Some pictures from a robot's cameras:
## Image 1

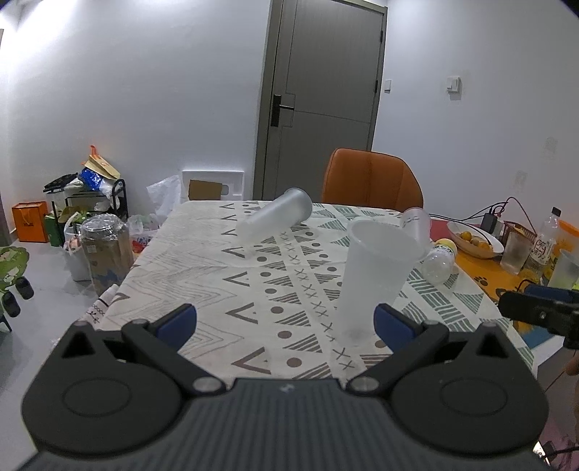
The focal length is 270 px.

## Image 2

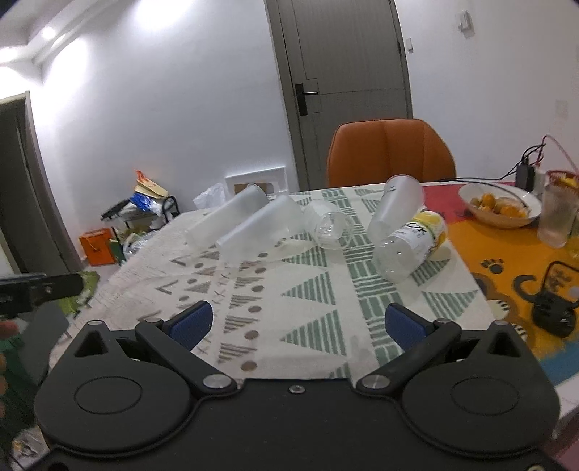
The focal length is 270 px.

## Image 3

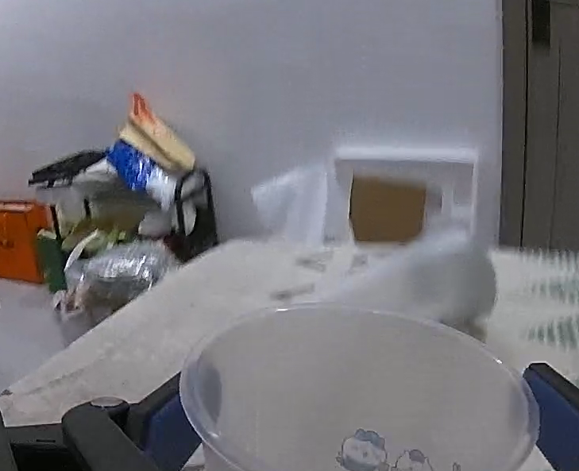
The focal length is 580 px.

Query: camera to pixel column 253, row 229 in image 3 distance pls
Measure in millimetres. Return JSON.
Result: {"result_mm": 2095}
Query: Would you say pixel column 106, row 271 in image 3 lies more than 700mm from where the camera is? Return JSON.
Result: {"result": true}
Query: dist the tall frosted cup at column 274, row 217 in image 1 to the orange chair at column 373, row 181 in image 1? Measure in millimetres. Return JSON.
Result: {"result_mm": 692}
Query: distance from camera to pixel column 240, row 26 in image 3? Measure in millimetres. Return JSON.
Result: {"result_mm": 1863}
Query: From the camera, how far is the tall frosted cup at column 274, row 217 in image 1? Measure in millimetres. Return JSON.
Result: {"result_mm": 547}
